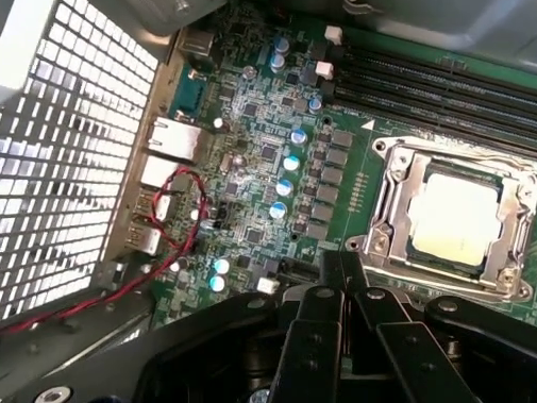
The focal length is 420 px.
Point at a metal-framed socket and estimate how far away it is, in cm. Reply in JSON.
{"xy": [390, 213], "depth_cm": 22.3}
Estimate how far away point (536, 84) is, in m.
0.232
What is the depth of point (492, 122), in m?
0.227
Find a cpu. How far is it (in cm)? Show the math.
Location: (455, 219)
Edges: (410, 207), (499, 231)
Apparent size = sqrt((499 - 410)**2 + (231 - 207)**2) = 92 px
True size ~ 4.8 cm
Depth = focal length * true size / apparent size = 420 * 4.8 / 92 = 21.9 cm
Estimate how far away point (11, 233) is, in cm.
13.1
